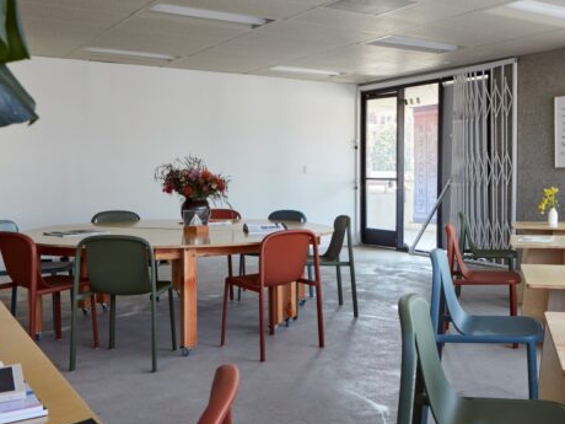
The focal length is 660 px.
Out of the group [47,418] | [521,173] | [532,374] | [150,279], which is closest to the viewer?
[47,418]

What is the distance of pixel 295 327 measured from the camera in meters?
4.90

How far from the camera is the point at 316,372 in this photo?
3817 millimetres

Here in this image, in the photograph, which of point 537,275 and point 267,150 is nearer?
point 537,275

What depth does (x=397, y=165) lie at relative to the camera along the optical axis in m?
9.26

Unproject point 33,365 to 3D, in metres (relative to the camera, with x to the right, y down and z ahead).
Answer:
(-0.59, 0.37, 1.65)

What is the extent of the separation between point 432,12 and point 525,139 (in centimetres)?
247

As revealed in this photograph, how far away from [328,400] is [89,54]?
5505 millimetres

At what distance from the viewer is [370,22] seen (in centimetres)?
568

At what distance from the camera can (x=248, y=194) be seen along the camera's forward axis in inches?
359

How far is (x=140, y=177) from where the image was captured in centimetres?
835

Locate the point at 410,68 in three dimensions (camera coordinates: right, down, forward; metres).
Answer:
(1.64, -1.84, 8.21)

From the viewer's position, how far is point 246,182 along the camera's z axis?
9.07 m

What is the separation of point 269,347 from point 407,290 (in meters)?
2.29

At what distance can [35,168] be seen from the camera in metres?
7.74

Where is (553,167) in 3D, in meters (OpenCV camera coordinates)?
(2.92, -0.48, 6.80)

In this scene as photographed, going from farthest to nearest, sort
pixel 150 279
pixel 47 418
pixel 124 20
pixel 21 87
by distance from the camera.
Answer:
pixel 124 20, pixel 150 279, pixel 47 418, pixel 21 87

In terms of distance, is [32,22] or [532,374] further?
[32,22]

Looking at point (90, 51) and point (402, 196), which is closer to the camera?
point (90, 51)

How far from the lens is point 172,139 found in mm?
8550

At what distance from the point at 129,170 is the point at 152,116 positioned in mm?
741

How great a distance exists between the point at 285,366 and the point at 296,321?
3.76ft

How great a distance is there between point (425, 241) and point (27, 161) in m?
5.15
